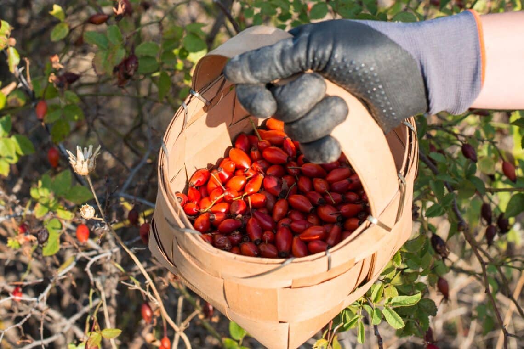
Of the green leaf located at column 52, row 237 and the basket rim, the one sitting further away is the green leaf.
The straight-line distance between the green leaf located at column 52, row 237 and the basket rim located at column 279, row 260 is 26.4 cm.
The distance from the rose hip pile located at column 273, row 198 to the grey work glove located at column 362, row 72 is 18.4 cm.
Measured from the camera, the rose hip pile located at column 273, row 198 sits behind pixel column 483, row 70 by 12.3 cm.
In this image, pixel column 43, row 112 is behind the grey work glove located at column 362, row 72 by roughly 21.2 cm.
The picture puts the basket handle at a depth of 55.9 cm.
